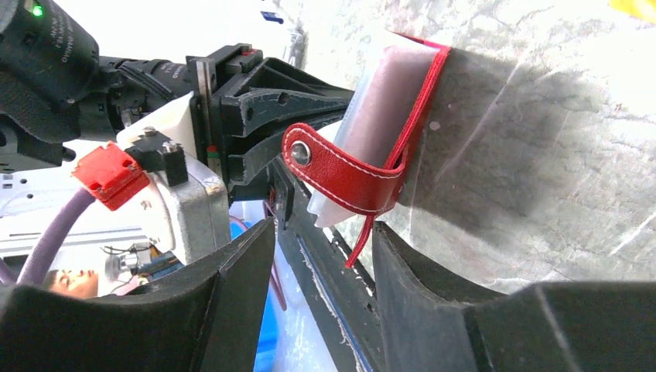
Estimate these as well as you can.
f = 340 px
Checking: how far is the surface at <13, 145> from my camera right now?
The depth is 7.9 inches.
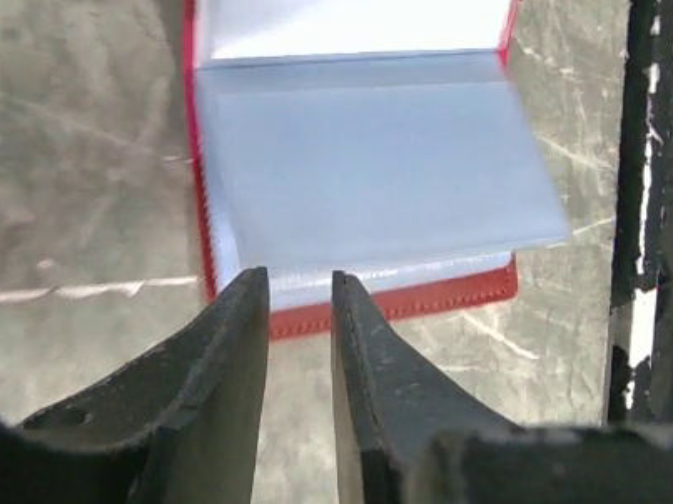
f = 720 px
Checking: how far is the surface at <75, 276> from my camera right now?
The depth is 8.1 inches.
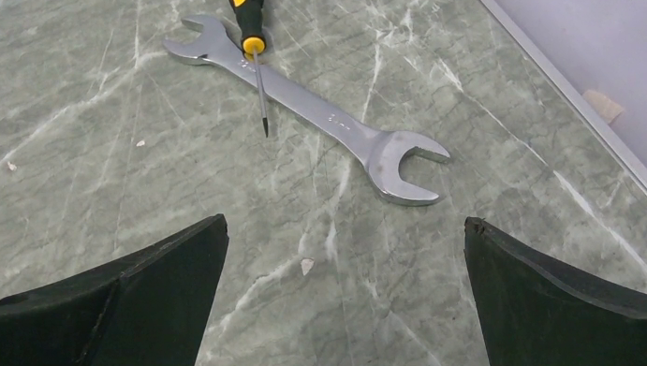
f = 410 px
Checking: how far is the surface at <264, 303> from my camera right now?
The depth is 8.3 inches.
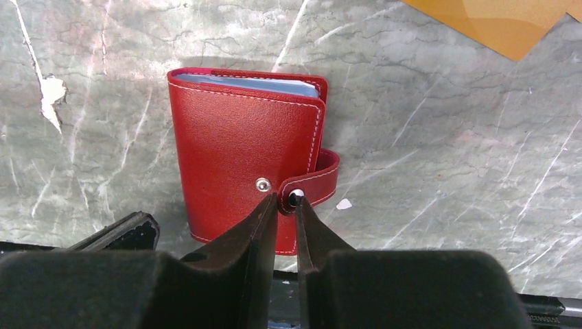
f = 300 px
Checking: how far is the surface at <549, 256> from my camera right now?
The depth is 8.5 inches.
